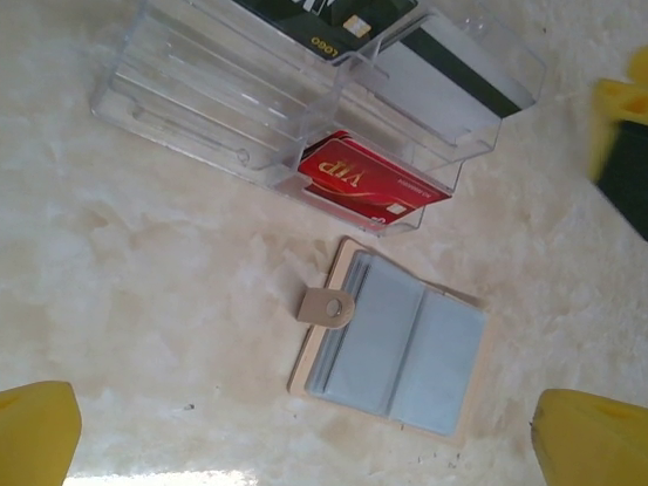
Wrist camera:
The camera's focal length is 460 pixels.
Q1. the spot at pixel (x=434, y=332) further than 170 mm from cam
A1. yes

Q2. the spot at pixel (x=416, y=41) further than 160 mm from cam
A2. yes

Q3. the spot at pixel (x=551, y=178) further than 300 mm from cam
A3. yes

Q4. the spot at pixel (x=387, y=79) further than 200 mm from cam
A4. yes

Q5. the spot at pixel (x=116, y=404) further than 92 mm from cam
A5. yes

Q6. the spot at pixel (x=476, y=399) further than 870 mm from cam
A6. no

